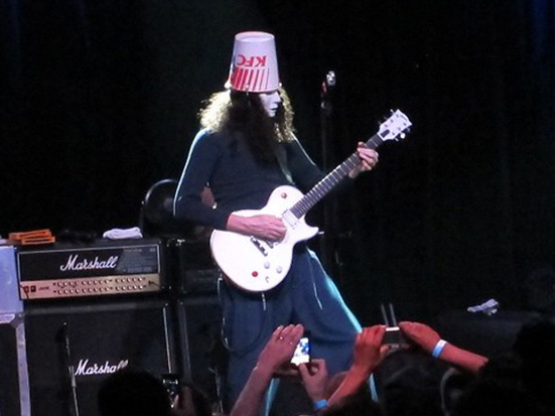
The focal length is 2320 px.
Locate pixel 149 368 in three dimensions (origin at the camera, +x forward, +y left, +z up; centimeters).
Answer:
(1178, 65, -81)

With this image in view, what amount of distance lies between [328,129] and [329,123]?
6cm

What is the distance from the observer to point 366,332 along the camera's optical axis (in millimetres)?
7203

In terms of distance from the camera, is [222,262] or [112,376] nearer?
[112,376]

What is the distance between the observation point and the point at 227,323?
10.3 m

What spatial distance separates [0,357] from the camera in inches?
448

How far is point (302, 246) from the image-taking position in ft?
34.0

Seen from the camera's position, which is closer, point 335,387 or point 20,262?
point 335,387

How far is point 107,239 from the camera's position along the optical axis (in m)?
11.9

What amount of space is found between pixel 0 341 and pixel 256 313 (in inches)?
69.6

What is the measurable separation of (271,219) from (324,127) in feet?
7.50

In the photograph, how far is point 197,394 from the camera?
6.91m

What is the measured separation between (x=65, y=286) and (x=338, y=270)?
293cm

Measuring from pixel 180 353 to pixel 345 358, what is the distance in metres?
1.82

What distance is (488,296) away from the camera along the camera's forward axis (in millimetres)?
15061

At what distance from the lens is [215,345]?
11862 mm

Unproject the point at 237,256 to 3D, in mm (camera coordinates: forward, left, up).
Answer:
(10229, 177, -213)

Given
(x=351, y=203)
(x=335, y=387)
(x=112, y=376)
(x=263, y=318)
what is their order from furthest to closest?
(x=351, y=203) > (x=263, y=318) > (x=335, y=387) > (x=112, y=376)

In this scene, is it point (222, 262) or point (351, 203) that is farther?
point (351, 203)

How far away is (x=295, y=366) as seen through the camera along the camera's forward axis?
7.70 meters

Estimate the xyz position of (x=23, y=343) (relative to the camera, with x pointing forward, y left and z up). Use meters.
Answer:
(11.39, 1.24, -0.67)

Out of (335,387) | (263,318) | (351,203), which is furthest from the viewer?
(351,203)

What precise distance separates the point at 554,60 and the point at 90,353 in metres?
4.70
